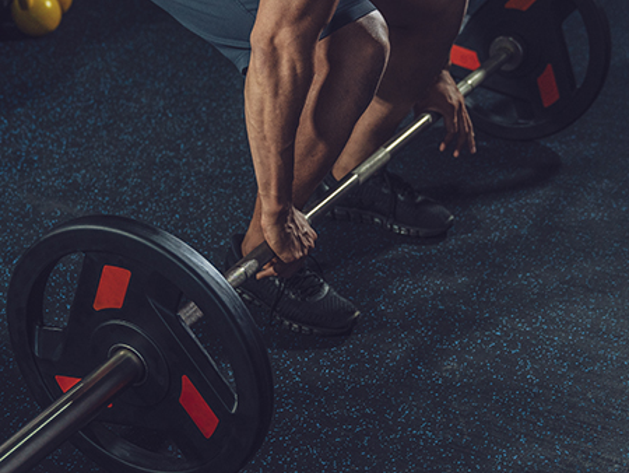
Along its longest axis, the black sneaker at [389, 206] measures 0.3 m.
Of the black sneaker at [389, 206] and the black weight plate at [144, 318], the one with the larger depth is the black sneaker.
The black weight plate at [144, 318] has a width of 0.5 m.
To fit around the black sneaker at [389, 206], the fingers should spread 0.1 m.
